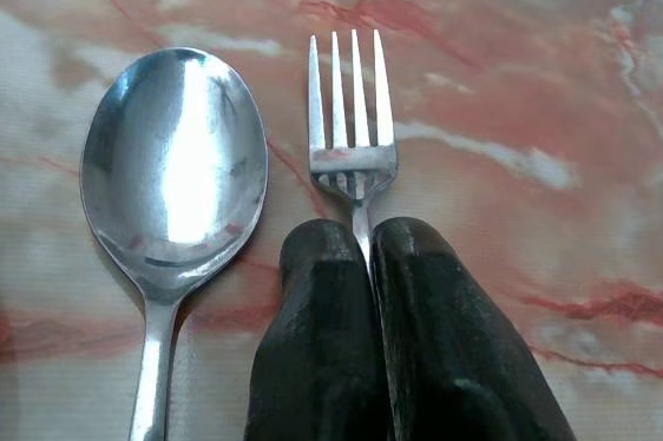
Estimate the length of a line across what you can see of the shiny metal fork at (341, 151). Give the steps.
Real span: about 2.6 cm
Endpoints: (309, 153), (395, 150)
Span in the image = sqrt((395 - 309)^2 + (153 - 150)^2) = 86 px
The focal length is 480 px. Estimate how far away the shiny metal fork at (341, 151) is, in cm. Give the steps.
Depth = focal length * real span / span in the image = 480 * 2.6 / 86 = 14.5 cm
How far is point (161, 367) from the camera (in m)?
0.089
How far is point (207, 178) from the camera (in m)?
0.120
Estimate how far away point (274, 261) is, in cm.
11.1
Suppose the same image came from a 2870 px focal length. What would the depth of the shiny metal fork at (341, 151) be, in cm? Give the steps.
Depth = focal length * real span / span in the image = 2870 * 2.6 / 86 = 86.8 cm
